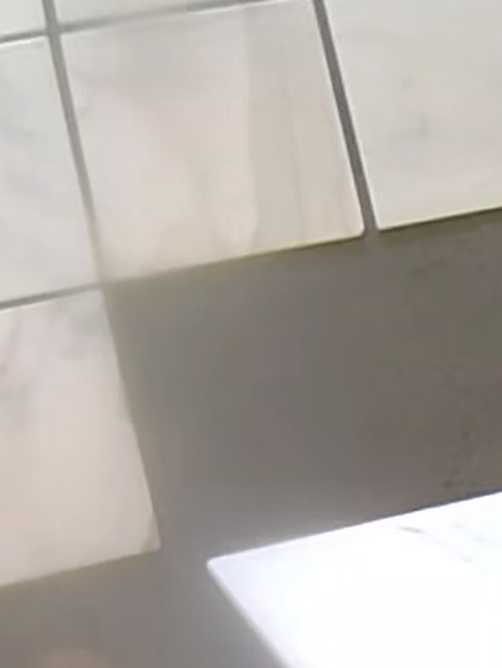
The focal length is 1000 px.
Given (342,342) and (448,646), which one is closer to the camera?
(448,646)

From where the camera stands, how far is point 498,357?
126.2cm

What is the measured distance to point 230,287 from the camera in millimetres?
1135

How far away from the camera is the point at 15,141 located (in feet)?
3.721

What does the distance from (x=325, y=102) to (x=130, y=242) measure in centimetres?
28.3

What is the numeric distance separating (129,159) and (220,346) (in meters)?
0.233

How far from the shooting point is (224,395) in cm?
113.7

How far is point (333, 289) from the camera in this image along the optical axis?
3.904 feet

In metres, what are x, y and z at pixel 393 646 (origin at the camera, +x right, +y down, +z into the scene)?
(0.099, 0.215, 0.680)

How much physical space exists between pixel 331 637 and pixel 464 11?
0.802 meters

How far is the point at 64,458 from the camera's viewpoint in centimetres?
108.6

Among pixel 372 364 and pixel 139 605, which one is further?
pixel 372 364

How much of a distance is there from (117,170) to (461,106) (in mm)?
410

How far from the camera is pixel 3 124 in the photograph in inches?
44.67

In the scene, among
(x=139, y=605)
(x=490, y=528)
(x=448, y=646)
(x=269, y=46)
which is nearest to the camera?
(x=448, y=646)

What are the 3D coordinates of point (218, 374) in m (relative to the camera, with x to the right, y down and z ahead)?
(-0.037, 0.046, 1.133)

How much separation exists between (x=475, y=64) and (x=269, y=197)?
291 millimetres

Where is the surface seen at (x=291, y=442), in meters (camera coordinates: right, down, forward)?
(0.047, 0.128, 1.183)

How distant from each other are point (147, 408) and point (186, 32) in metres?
0.430

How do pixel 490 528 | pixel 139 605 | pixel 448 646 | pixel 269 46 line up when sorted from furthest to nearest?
pixel 269 46 → pixel 139 605 → pixel 490 528 → pixel 448 646

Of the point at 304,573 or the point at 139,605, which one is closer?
the point at 304,573

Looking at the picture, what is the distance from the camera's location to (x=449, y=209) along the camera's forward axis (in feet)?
3.990

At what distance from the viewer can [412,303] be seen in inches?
48.31
